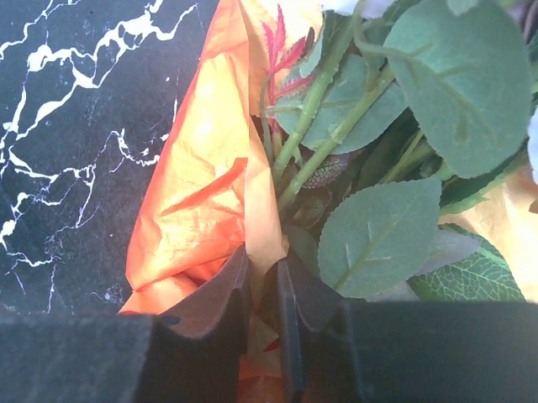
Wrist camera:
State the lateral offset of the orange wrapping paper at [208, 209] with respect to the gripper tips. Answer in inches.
left 0.8 inches
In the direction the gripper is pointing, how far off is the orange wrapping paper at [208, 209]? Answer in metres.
0.007 metres
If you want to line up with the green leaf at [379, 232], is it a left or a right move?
right
